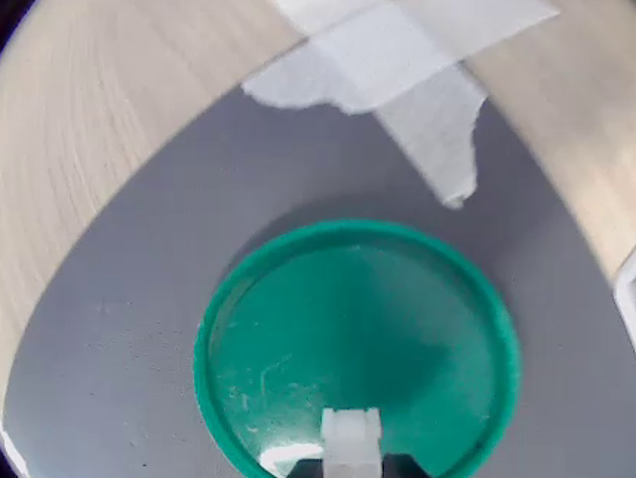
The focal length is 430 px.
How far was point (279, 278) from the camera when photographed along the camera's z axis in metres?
0.10

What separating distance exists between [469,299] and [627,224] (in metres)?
0.07

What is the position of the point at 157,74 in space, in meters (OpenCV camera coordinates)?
(-0.054, -0.053, 0.112)

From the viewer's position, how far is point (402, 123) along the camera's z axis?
10.7 cm

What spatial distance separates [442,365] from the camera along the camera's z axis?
10.1 cm

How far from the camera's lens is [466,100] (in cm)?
10.6

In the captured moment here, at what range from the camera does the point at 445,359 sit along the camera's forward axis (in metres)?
0.10

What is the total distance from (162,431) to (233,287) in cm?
5.6

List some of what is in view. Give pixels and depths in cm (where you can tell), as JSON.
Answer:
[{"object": "white terminal", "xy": [352, 466]}, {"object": "green lid", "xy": [355, 351], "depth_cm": 10.3}]

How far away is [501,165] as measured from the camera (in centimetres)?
10.5

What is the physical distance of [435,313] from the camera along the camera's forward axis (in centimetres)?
10.2

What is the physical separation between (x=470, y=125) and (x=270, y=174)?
5.6cm

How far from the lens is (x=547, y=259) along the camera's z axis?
0.338 ft

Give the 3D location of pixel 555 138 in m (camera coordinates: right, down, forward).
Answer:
(0.070, -0.031, 0.105)

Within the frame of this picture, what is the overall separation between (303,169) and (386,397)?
0.06 metres
